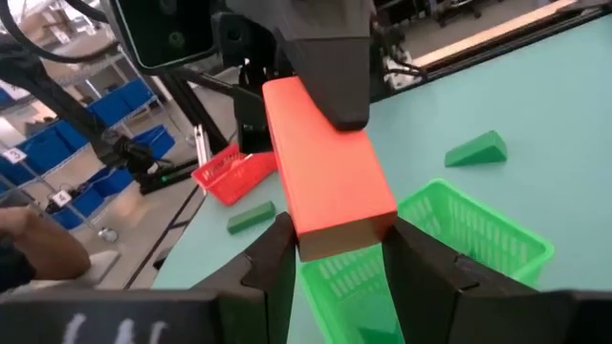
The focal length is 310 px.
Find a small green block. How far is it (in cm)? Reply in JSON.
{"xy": [262, 213], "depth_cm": 43.9}
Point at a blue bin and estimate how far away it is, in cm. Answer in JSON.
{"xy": [154, 135], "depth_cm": 332.4}
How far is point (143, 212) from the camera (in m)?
2.948
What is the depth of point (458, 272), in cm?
6.4
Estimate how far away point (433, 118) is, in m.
0.454
